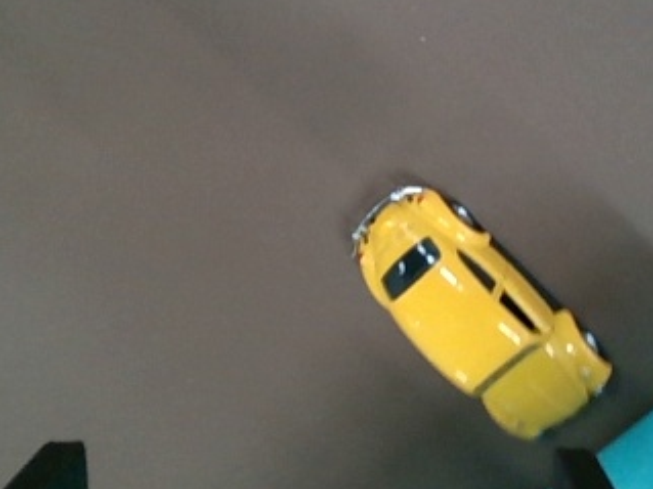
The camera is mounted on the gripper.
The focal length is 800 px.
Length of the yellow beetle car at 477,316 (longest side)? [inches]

4.2 in

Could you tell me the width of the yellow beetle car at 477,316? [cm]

4.8 cm

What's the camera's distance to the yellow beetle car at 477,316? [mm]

288 mm

